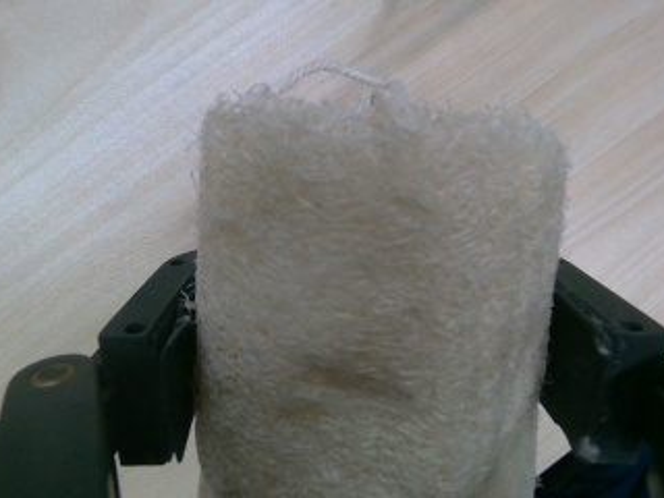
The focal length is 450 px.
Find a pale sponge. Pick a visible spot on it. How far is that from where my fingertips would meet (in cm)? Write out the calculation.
Where the fingertips would meet: at (356, 279), depth ≈ 11.4 cm
Pale sponge: at (380, 202), depth ≈ 6.1 cm
Forward = object depth − fingertip depth = 6.1 − 11.4 = -5.3 cm
Right of the fingertips ≈ -0.1 cm
Down from the fingertips ≈ -1.4 cm
Total distance = √(forward² + right² + down²) = √((-5.3)² + (-0.1)² + (-1.4)²) = 5.5 cm
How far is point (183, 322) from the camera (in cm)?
7.5
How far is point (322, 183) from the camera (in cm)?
6.1
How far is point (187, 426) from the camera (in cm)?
7.7
